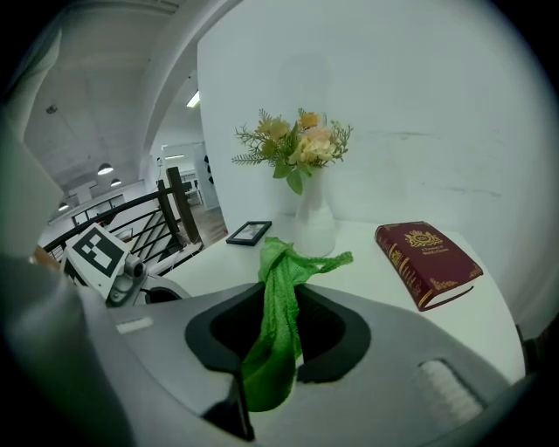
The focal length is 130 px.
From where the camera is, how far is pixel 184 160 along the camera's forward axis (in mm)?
4010

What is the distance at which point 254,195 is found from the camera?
2.120 ft

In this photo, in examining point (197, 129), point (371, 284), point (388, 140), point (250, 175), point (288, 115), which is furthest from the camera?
point (197, 129)

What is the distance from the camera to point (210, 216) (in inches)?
152.51

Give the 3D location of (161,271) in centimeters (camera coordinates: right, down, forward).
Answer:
(-168.2, 71.6, 142.8)

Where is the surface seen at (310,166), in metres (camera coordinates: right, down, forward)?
(0.051, -0.090, 0.205)

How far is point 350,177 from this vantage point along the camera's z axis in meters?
0.384

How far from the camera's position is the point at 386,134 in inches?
10.85

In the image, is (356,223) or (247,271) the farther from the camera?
(356,223)

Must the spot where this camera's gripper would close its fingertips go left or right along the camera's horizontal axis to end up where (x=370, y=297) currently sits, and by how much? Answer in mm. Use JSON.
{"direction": "right", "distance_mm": 159}

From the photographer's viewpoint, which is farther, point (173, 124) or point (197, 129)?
point (197, 129)

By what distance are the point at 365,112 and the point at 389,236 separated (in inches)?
13.95

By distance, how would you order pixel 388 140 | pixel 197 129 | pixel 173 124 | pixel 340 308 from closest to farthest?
pixel 340 308, pixel 388 140, pixel 173 124, pixel 197 129

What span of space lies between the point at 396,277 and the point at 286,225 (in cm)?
36.7

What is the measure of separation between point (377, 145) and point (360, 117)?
9.8cm

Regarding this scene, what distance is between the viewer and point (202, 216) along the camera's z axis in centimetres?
398.6

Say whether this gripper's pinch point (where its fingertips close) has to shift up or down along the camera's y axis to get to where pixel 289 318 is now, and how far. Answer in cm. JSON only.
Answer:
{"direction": "down", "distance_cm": 1.8}

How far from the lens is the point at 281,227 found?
18.92 inches

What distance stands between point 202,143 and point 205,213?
2.720 m

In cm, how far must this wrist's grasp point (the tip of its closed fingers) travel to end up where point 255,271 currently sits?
19.8

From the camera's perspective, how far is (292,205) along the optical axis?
0.548m

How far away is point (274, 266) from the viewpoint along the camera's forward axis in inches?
4.08

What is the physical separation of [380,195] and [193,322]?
48.4 cm

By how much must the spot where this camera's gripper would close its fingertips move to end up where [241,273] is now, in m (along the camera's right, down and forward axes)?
(-0.081, 0.069, 0.179)

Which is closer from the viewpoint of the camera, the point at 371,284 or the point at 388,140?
the point at 371,284

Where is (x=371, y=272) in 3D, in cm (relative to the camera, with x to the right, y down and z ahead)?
(18.2, 10.4, 22.1)

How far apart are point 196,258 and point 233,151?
53.8 cm
